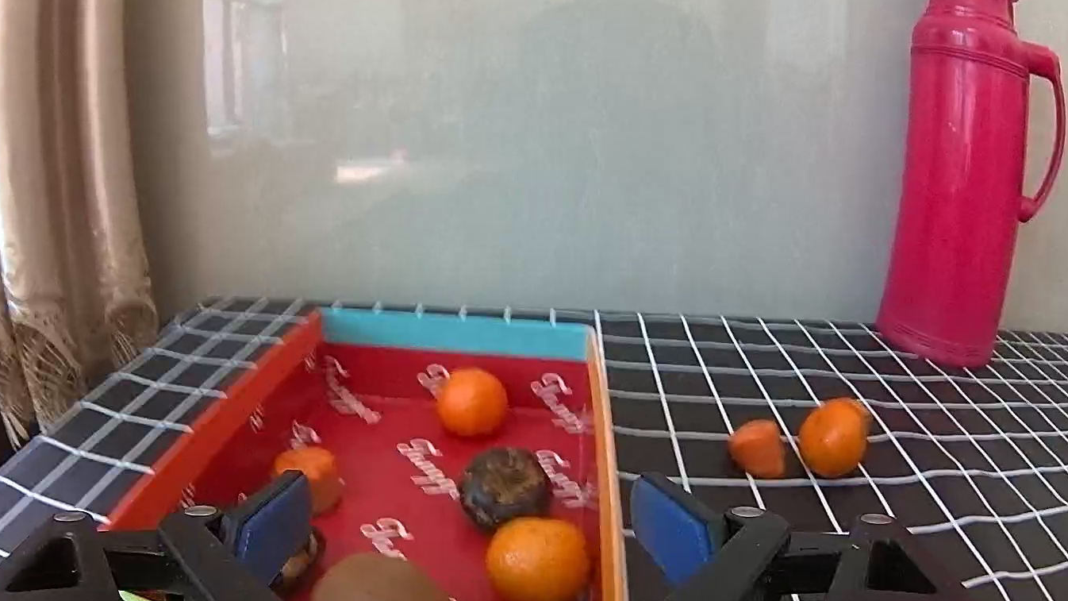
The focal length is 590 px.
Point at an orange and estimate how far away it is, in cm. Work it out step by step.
Location: (472, 401)
Edge pixels: (435, 402), (508, 402)
Apparent size = 508 − 435 = 73 px
Real size ≈ 3.8 cm
Distance from the camera = focal length × real size / apparent size = 590 × 3.8 / 73 = 30.7 cm
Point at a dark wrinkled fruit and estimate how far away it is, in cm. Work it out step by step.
Location: (504, 486)
Edge pixels: (460, 500), (546, 473)
Apparent size = √((546 − 460)² + (500 − 473)²) = 90 px
Real size ≈ 3.8 cm
Distance from the camera = focal length × real size / apparent size = 590 × 3.8 / 90 = 24.9 cm
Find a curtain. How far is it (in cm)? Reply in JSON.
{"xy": [54, 107], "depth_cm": 43.1}
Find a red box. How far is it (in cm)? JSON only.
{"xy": [213, 417], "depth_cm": 22.9}
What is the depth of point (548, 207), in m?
0.517
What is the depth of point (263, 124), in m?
0.521
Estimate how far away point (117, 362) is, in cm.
53.4
